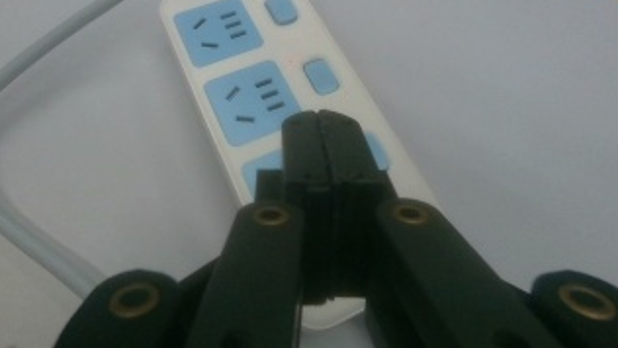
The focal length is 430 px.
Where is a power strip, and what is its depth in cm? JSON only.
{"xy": [266, 69], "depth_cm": 19.0}
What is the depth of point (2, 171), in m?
0.194
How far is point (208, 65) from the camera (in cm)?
19.1
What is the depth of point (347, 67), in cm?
19.4
